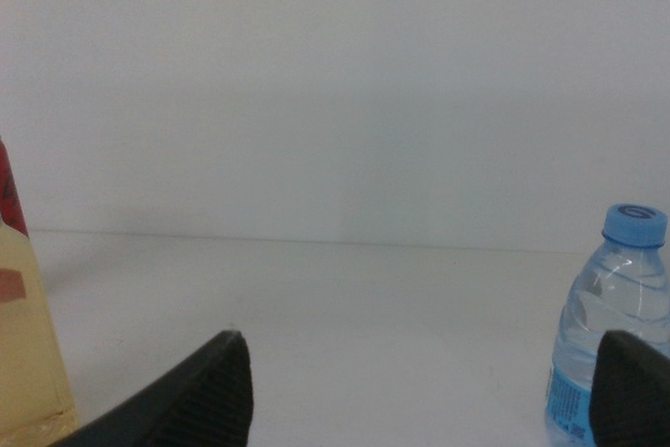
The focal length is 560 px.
Operator: What's the forward offset of the bottle near <618, 297> from the fingertips along the tool axis, in cm?
Robot: To be level with the bottle near <618, 297>, the gripper must still advance 16.6 centimetres.
Operator: Estimate the left/right move needed to align the gripper with the bottle near <618, 297>. Report lengths in cm.
Robot: Lining my fingers up with the bottle near <618, 297> takes a sideways move of 11.1 centimetres right.
